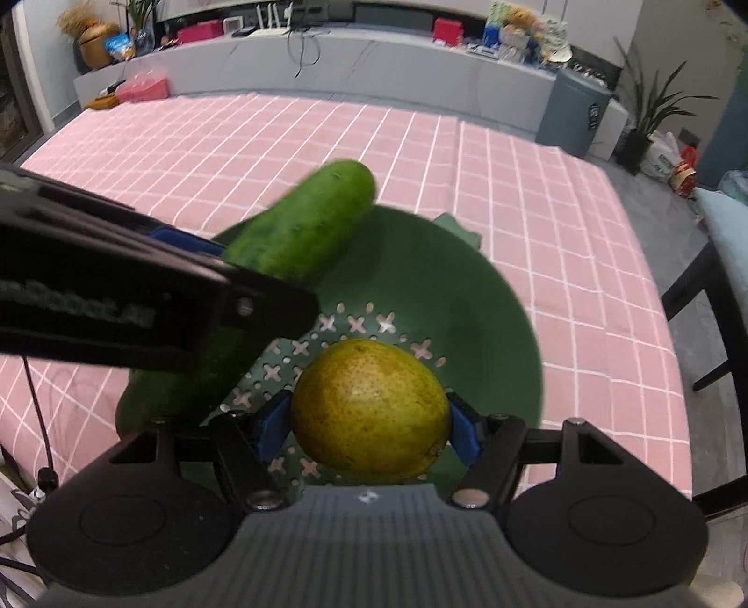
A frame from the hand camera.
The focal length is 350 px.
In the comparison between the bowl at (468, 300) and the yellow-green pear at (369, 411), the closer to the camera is the yellow-green pear.
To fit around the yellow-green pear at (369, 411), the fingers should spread 5.6 centimeters.
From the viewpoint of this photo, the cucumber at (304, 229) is 12.4 centimeters away.
